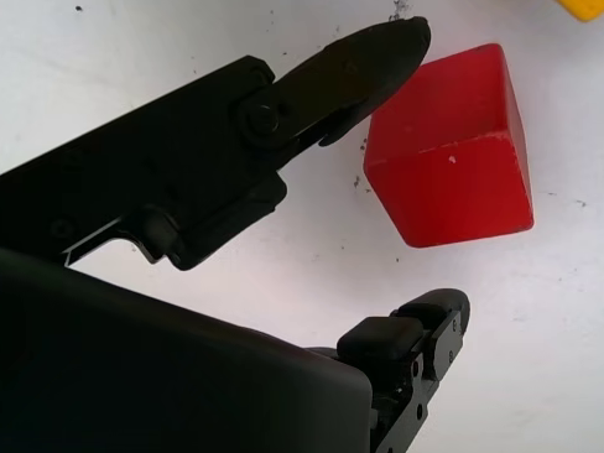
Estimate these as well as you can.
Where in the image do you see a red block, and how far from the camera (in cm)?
(453, 147), 14 centimeters

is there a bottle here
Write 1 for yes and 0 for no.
0

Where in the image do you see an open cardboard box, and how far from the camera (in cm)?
Open cardboard box not visible.

